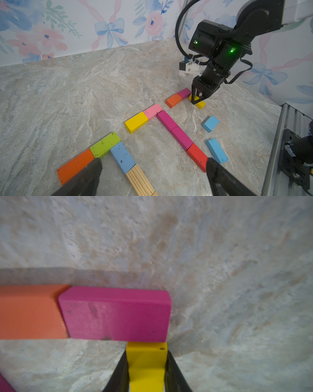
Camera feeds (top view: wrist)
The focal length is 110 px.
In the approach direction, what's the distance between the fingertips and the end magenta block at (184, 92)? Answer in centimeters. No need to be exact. 32 centimeters
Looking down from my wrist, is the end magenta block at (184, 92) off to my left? no
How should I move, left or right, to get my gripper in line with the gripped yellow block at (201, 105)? right
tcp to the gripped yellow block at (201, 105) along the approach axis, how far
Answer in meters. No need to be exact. 0.28 meters
